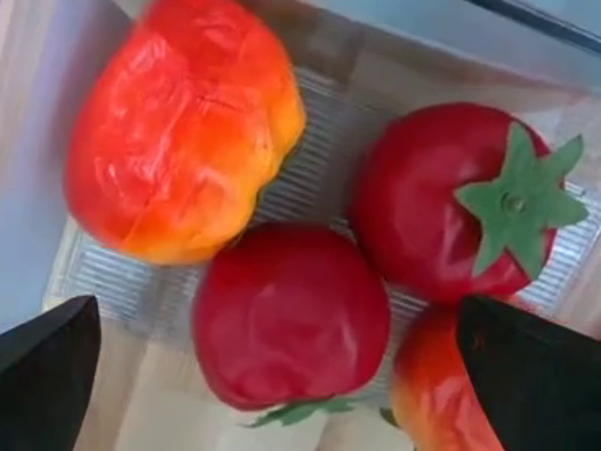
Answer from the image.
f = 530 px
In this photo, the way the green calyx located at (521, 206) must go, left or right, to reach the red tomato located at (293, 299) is left.
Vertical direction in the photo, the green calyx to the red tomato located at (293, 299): down.
